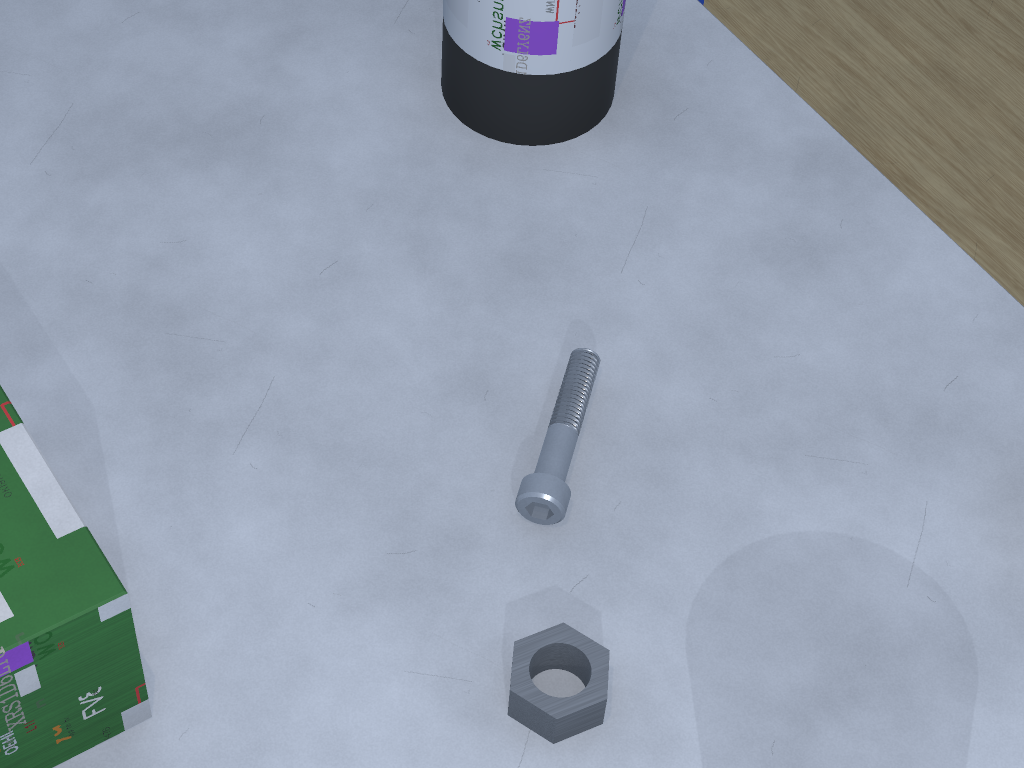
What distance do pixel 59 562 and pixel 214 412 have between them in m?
0.14

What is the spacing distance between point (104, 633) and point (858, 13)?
6.278 ft

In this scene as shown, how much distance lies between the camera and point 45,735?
0.60m

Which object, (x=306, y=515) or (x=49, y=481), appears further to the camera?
(x=306, y=515)

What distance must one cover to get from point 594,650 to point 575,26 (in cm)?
26.5

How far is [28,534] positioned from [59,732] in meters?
0.07

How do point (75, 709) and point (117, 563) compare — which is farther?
point (117, 563)

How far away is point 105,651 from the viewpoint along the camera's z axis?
588mm

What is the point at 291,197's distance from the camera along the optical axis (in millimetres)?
786

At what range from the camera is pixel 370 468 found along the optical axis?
701mm

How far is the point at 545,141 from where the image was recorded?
811 mm

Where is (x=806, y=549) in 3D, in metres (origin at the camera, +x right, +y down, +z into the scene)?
(0.106, 0.060, 0.688)

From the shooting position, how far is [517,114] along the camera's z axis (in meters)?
0.80

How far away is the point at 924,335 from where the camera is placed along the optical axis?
75.6 cm

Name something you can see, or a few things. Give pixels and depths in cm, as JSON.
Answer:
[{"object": "bolt", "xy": [559, 444], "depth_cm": 69.3}]

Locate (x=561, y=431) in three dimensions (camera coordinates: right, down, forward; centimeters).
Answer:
(1.8, 1.7, 69.7)

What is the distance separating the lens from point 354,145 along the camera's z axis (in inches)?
31.78

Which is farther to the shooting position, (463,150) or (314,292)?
(463,150)
